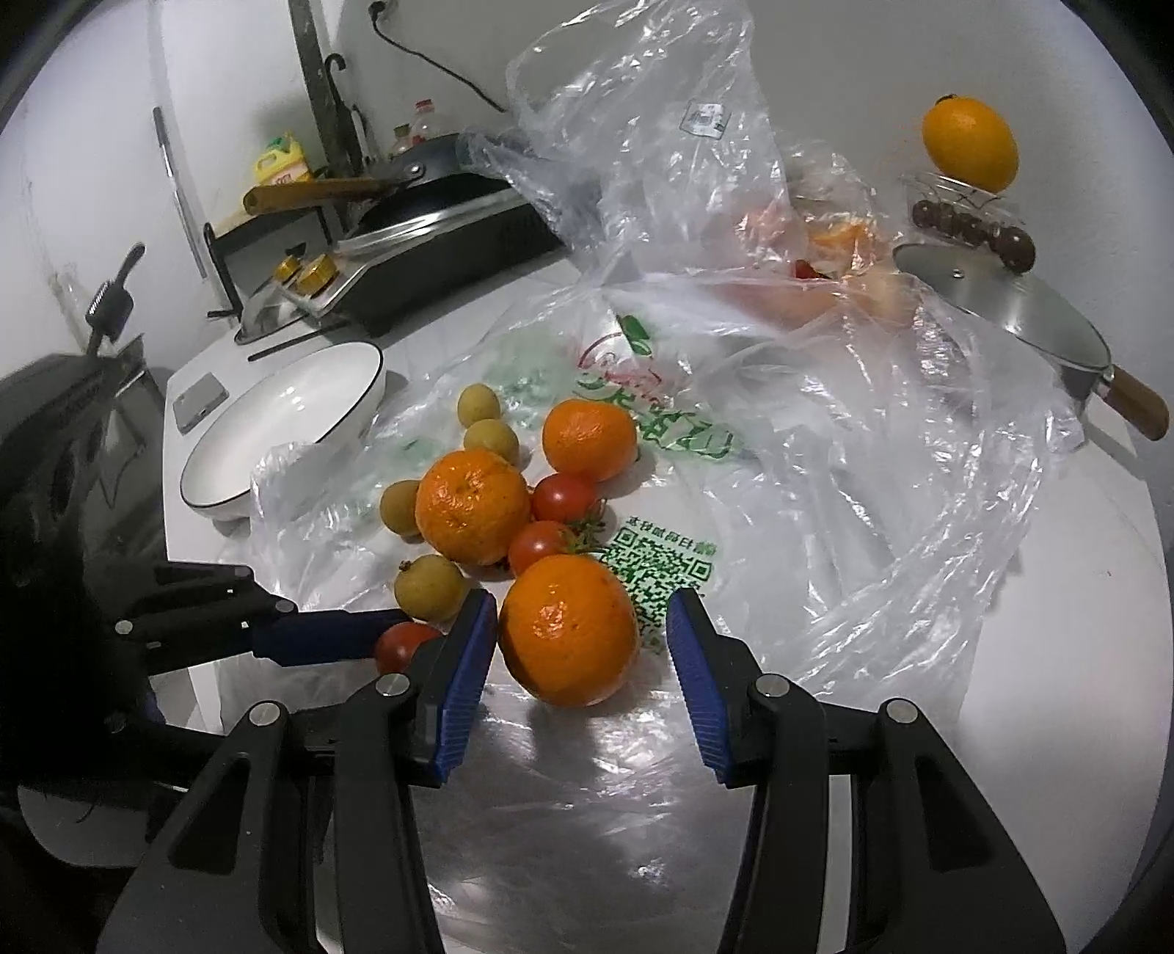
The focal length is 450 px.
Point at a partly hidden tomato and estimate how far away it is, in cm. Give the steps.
Position in the image: (544, 538)
Edge pixels: (507, 558), (568, 528)
Size in the image = √((568 − 507)² + (558 − 528)²) = 68 px
Real size ≈ 2.4 cm
Depth = focal length × real size ÷ size in the image = 450 × 2.4 ÷ 68 = 15.9 cm
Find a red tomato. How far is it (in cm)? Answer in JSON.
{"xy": [397, 643], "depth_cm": 13.3}
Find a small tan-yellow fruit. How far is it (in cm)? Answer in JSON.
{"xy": [397, 505], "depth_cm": 18.6}
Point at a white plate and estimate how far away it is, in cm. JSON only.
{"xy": [323, 395], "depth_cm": 30.9}
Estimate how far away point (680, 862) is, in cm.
9.2
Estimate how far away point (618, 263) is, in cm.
20.6
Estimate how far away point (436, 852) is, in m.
0.100
